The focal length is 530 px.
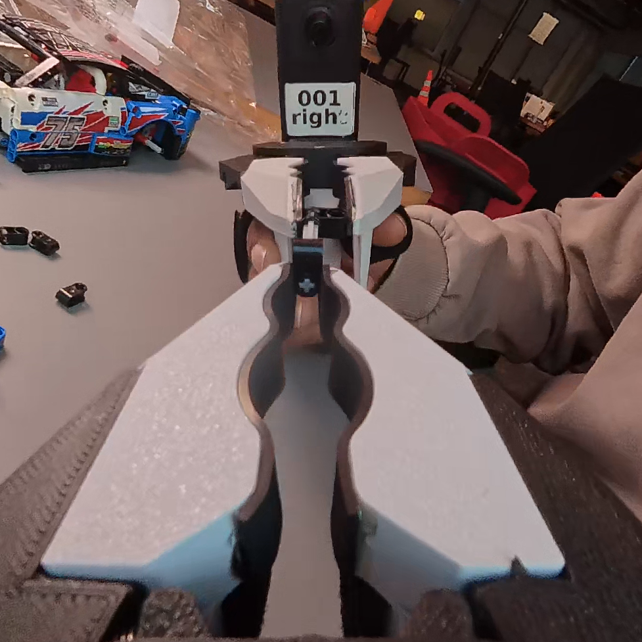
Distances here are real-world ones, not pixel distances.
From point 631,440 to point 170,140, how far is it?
0.426 m

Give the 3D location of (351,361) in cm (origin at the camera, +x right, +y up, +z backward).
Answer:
(0.6, -0.8, -10.1)

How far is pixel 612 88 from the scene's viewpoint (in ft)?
4.274

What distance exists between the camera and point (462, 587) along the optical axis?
0.208 feet

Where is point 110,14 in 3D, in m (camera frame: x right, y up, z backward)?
(-0.202, 0.292, -0.500)

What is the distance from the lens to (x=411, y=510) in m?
0.071

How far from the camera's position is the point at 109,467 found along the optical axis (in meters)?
0.076

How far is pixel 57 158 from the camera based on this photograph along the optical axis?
0.375 metres

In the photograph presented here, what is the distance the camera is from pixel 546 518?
2.79 inches

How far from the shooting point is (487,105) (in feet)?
15.388

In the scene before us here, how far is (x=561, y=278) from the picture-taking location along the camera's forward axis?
407 millimetres

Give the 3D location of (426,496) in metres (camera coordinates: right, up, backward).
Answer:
(0.014, -0.024, -0.073)

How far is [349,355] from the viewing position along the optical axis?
0.333 feet
